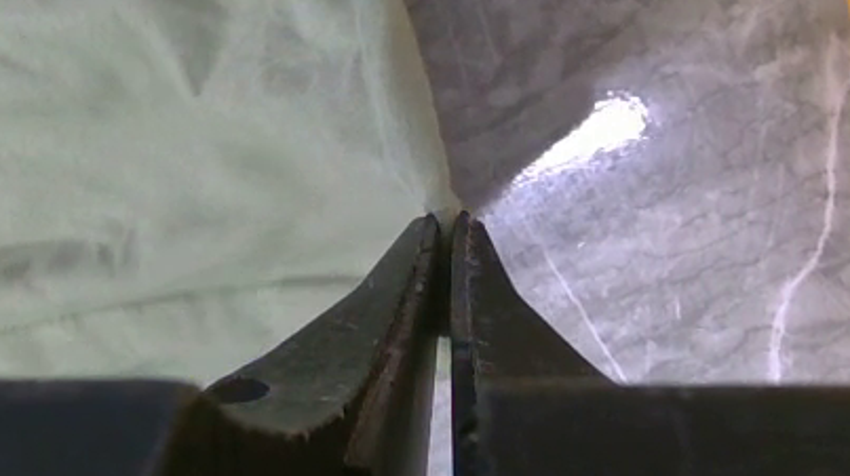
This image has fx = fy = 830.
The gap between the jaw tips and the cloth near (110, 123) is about 0.151 meters.
